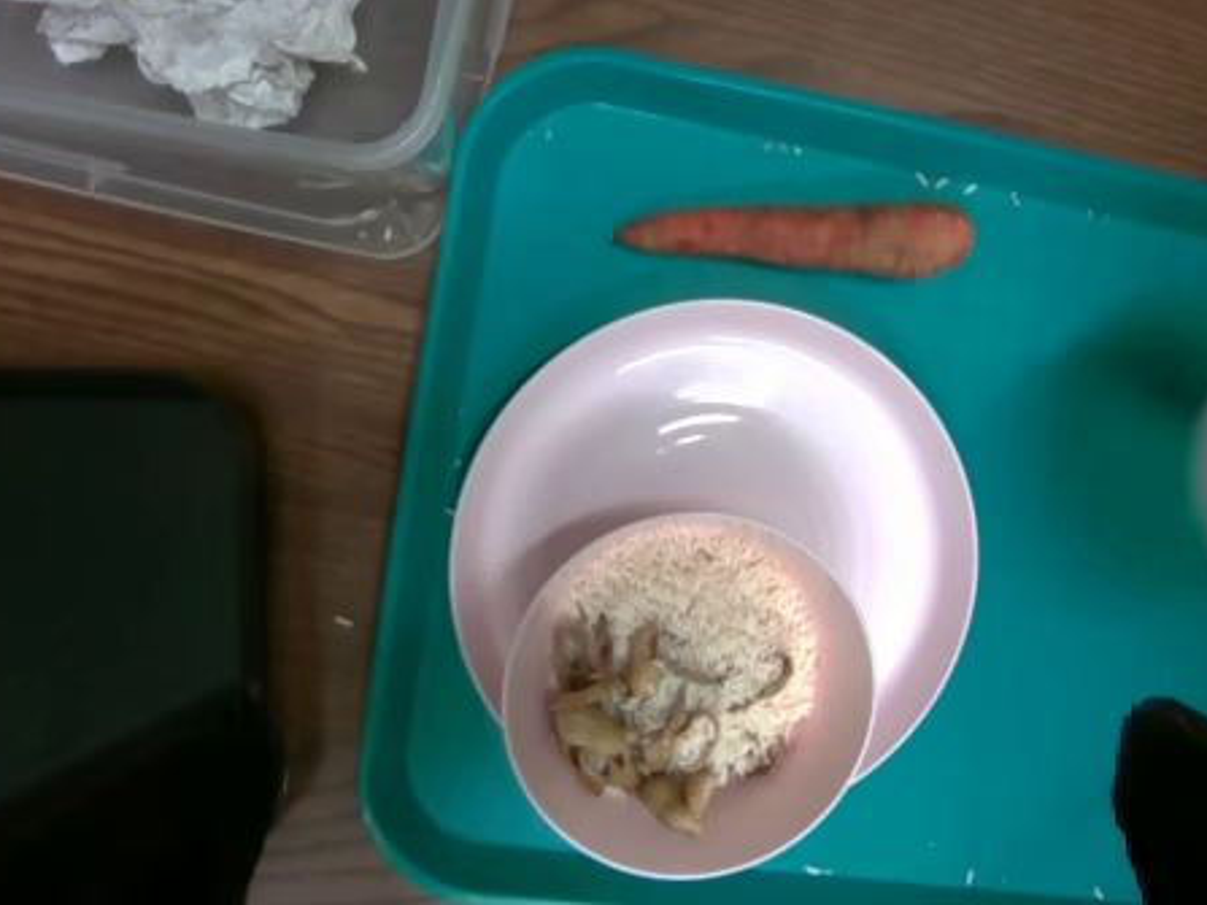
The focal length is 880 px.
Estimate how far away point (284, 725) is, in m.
0.307
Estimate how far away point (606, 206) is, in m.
0.312
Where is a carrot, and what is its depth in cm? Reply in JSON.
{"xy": [905, 239], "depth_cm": 30.1}
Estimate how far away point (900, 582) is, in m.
0.328
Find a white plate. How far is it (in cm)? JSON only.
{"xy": [719, 406], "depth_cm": 31.7}
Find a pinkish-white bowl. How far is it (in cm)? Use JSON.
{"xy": [768, 809], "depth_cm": 30.2}
